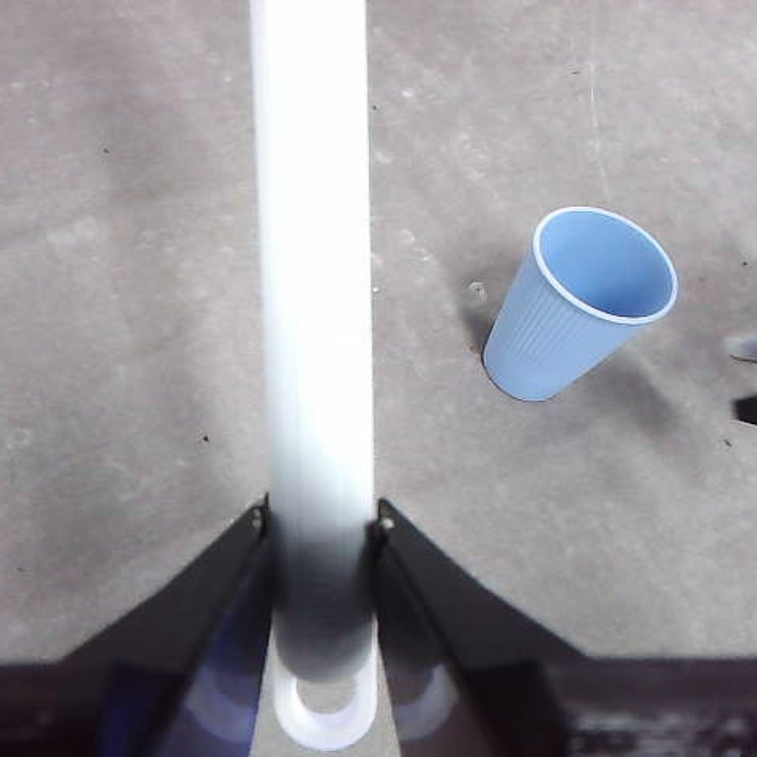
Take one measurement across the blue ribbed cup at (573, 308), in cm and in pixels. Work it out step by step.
True span ≈ 7.3 cm
Opposite edges: (532, 252), (606, 354)
Apparent span = √((606 - 532)² + (354 - 252)²) = 126 px
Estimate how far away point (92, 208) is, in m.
0.489
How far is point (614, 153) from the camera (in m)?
0.642
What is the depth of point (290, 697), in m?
0.123
